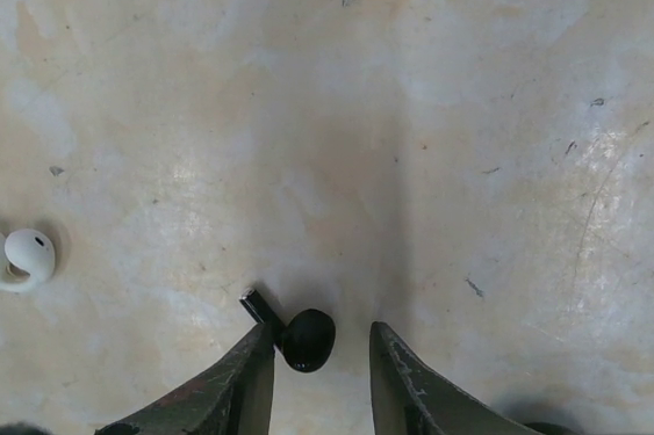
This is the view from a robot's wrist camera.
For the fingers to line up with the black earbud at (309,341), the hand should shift 0.003 meters left.
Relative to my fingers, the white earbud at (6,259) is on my left.
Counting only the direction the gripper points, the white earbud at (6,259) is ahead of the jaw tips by 0.021 meters.
